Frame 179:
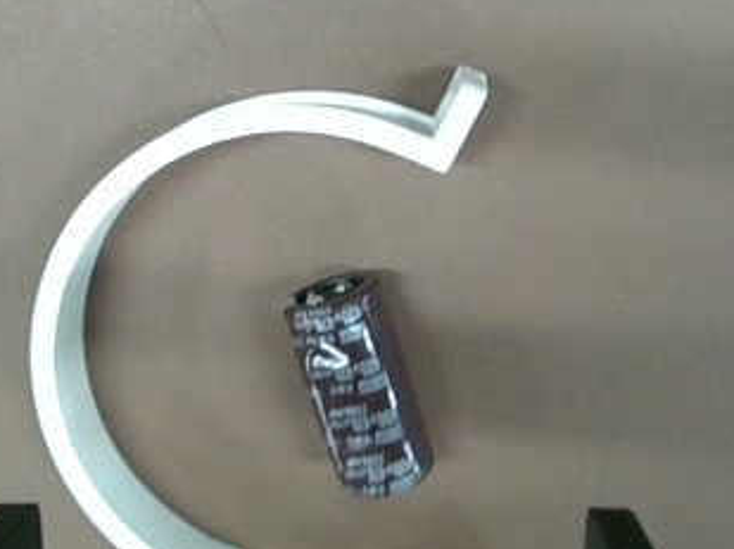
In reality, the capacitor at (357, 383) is 3 centimeters wide.
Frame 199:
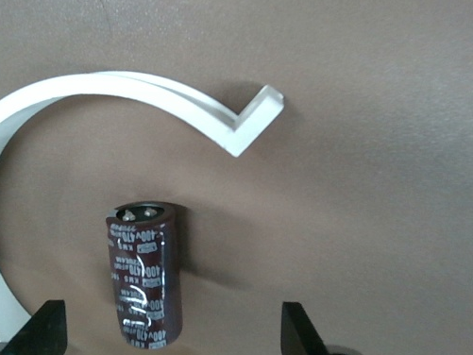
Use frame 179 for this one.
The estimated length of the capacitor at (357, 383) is 7 centimeters.
